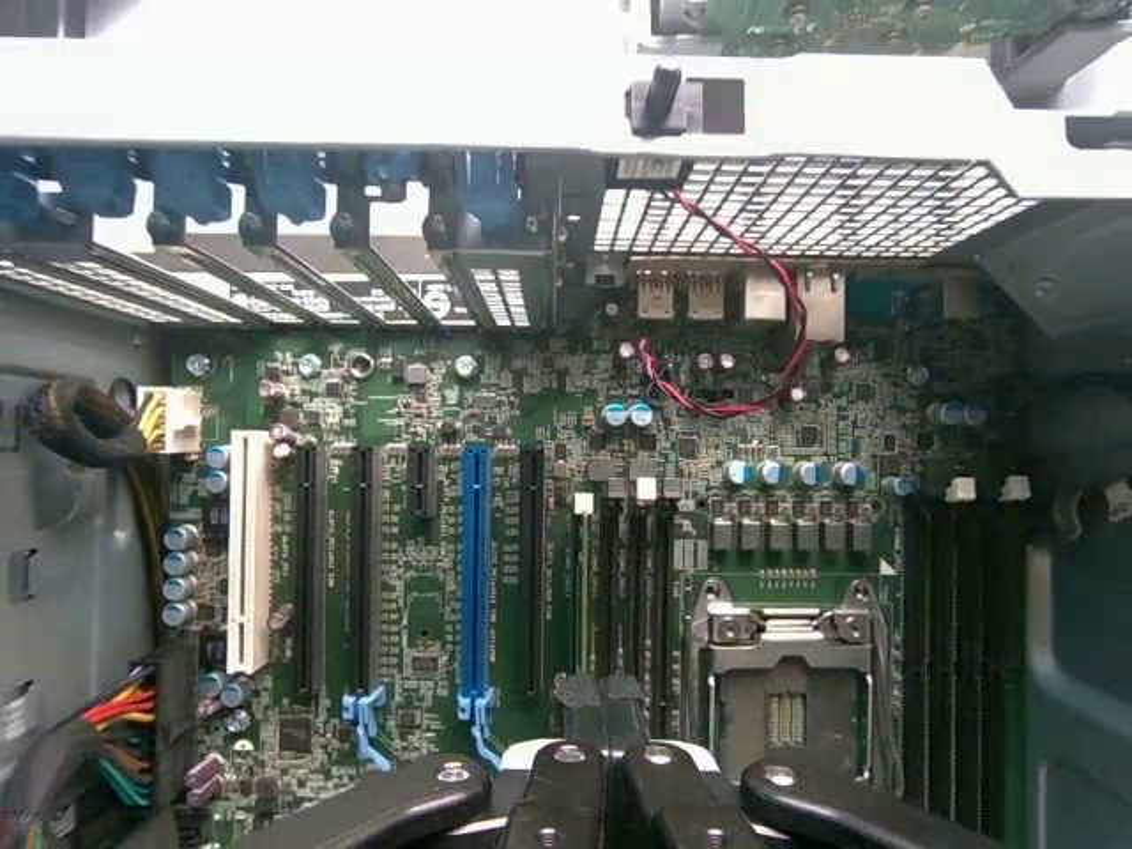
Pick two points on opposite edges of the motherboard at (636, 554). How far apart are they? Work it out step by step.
Actual size ≈ 27.7 cm
Opposite edges: (180, 582), (923, 537)
Apparent size = √((923 − 180)² + (582 − 537)²) = 744 px
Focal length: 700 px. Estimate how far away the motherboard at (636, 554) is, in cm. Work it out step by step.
Depth = focal length × actual size ÷ apparent size = 700 × 27.7 ÷ 744 = 26.1 cm
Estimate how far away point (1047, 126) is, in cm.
12.9
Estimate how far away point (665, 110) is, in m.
0.112
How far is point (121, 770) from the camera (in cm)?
22.1
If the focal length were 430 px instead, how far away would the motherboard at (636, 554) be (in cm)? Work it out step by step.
Depth = focal length × actual size ÷ apparent size = 430 × 27.7 ÷ 744 = 16.0 cm
